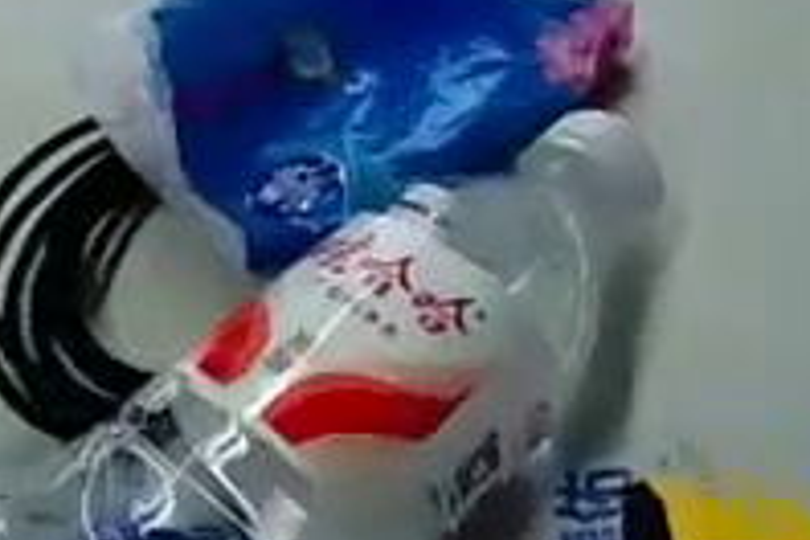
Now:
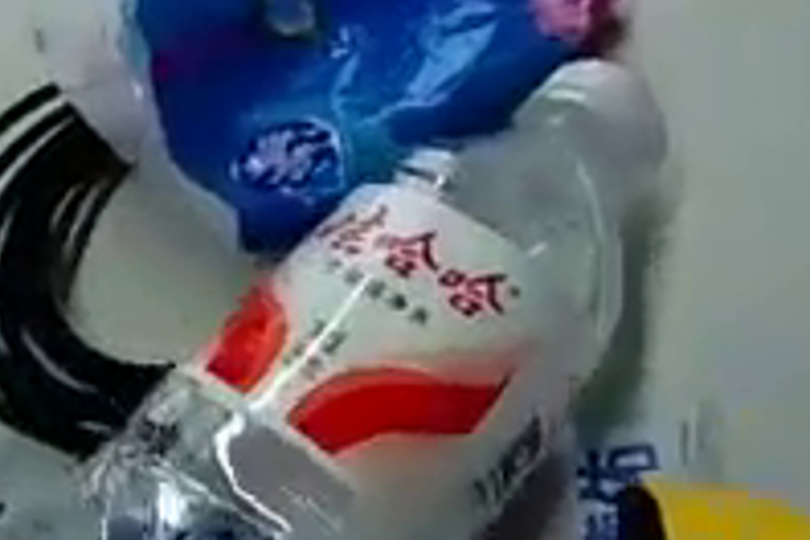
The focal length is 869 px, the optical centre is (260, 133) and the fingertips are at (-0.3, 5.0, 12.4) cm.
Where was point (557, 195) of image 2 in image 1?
[547, 236]
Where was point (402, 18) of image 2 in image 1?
[416, 61]
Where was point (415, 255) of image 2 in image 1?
[392, 277]
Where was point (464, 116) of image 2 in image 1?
[469, 157]
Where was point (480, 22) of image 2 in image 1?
[490, 68]
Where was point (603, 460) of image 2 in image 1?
[581, 482]
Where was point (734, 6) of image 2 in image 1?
[748, 63]
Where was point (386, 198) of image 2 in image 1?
[376, 226]
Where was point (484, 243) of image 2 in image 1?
[460, 271]
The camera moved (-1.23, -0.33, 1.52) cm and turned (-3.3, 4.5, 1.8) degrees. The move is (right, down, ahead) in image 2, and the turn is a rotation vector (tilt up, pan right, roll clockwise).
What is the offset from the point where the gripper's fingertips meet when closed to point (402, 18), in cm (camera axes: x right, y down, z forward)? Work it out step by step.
Same point in image 1: (416, 61)
Lens distortion: small
Corrected for the turn = (416, 61) rotated by (3.3, -4.5, -1.8) degrees = (344, 8)
Parallax in x = 344 - 402 = -58 px
Pixels from centre = 344 - 260 = 84 px
Depth = (focal length · move right - pixels from centre · move ahead) / parallax = (869 · (-1.23) - 84 · 1.52) / (-58) = (-1068.87 - 127.68) / (-58) = -1196.55 / (-58) = 20.6 cm
Right of the camera = (x - centre x) · depth / focal length = (402 - 260) · 20.6 / 869 = 3.4 cm
Down from the camera = (y - centre y) · depth / focal length = (18 - 133) · 20.6 / 869 = -2.7 cm
Offset = (right, down, depth) - fingertips = (3.4, -2.7, 20.6) - (-0.3, 5.0, 12.4) = (3.7, -7.7, 8.2) cm
If I closed now, would that point be between the fingertips? no
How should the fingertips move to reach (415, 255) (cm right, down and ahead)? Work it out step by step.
Same point in image 1: (392, 277)
Lens distortion: small
Corrected for the turn = (392, 277) rotated by (3.3, -4.5, -1.8) degrees = (326, 222)
Parallax in x = 326 - 415 = -89 px
Pixels from centre = 326 - 260 = 66 px
Depth = (focal length · move right - pixels from centre · move ahead) / parallax = (869 · (-1.23) - 66 · 1.52) / (-89) = (-1068.87 - 100.32) / (-89) = -1169.19 / (-89) = 13.1 cm
Right of the camera = (x - centre x) · depth / focal length = (415 - 260) · 13.1 / 869 = 2.3 cm
Down from the camera = (y - centre y) · depth / focal length = (255 - 133) · 13.1 / 869 = 1.8 cm
Offset = (right, down, depth) - fingertips = (2.3, 1.8, 13.1) - (-0.3, 5.0, 12.4) = (2.6, -3.2, 0.7) cm
If I closed now, would that point be between the fingertips? no
